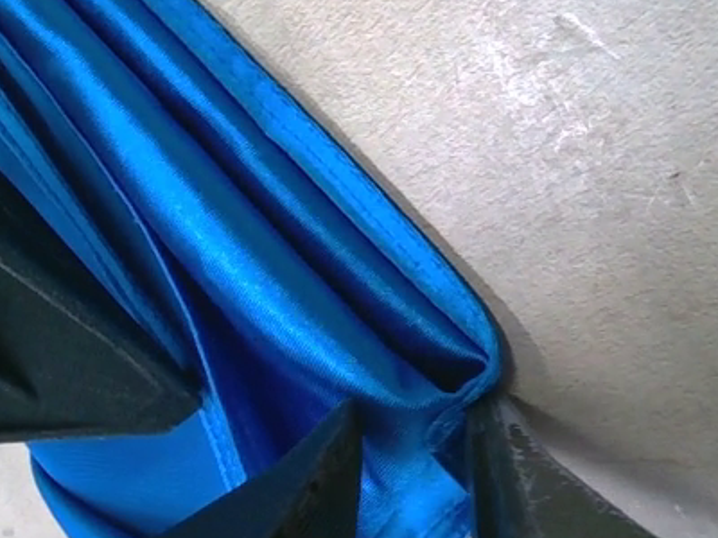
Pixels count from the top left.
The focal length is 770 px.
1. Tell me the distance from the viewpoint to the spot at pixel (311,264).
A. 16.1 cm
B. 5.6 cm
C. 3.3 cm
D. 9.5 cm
A. 16.1 cm
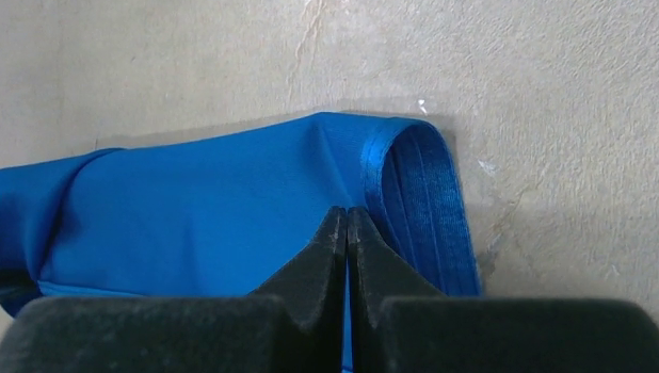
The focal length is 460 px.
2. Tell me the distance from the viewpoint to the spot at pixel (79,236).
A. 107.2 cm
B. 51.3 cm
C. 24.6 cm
C. 24.6 cm
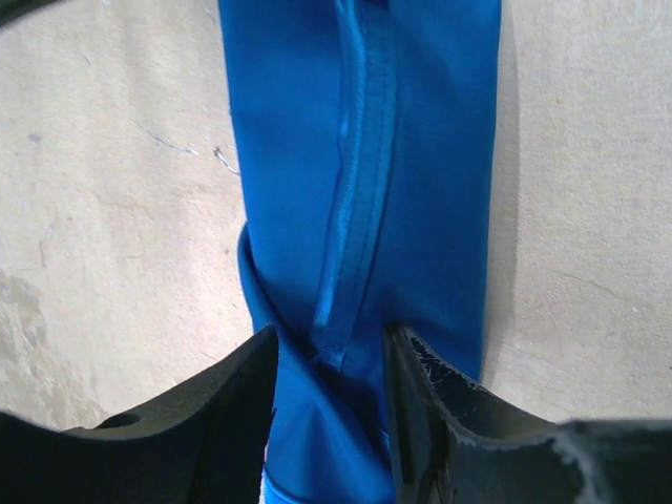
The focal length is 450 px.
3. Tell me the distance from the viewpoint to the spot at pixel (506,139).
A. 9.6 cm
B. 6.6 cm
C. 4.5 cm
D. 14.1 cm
D. 14.1 cm
